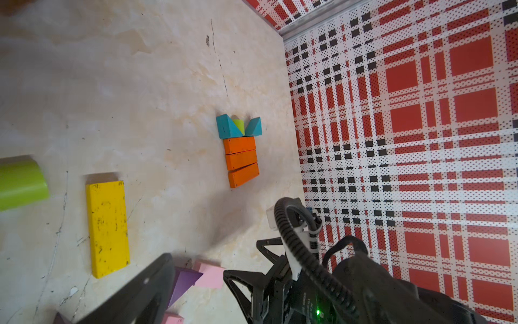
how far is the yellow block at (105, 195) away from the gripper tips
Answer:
About 18.9 cm straight-line.
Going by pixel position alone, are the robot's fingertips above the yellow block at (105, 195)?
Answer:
No.
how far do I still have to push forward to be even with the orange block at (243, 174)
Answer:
26.6 cm or so.
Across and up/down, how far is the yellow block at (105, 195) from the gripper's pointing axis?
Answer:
Move 16.3 cm left and 2.8 cm down.
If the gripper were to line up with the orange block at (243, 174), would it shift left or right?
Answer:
Left.
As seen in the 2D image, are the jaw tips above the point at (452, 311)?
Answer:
Yes.
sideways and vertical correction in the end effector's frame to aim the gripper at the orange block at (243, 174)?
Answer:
It's 3.7 cm left and 11.0 cm down.
